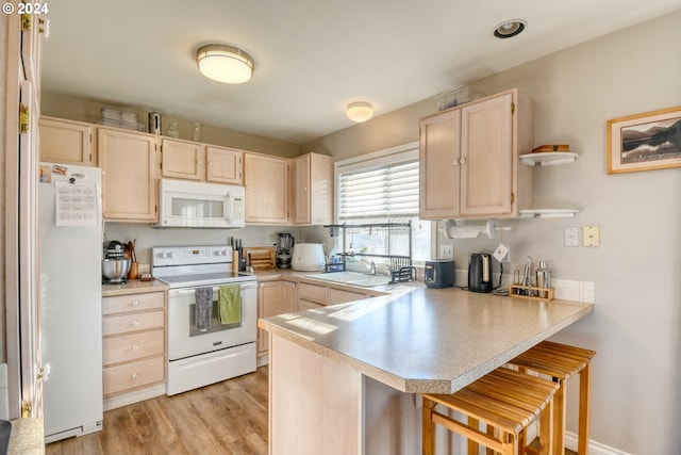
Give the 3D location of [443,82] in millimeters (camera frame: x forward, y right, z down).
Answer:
(2459, 754, -1062)

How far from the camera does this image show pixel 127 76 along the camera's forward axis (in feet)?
7.79

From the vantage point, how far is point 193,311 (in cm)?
277

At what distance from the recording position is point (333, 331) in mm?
1349

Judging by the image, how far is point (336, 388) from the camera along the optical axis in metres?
1.20

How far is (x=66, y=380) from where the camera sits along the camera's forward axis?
84.0 inches

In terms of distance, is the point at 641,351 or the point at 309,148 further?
the point at 309,148

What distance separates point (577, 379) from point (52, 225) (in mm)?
3290

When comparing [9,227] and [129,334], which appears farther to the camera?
[129,334]

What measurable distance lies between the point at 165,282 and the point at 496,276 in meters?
2.54

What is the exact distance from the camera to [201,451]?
6.51 ft

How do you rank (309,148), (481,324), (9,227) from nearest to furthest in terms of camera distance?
(9,227) < (481,324) < (309,148)

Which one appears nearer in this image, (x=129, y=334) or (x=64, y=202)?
(x=64, y=202)

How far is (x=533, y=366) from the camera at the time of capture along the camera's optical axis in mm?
1514

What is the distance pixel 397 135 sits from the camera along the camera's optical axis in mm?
3025

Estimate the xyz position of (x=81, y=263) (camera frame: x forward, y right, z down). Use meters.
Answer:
(2.16, -1.67, 0.23)

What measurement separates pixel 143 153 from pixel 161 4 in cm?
150

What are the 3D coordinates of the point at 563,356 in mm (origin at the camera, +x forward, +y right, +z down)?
(1613, 1073, 620)

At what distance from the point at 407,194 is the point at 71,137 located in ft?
8.81

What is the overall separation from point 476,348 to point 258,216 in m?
2.76

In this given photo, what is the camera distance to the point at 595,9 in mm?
1653

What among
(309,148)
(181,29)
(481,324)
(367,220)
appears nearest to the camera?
(481,324)

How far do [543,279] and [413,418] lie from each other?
1189 mm
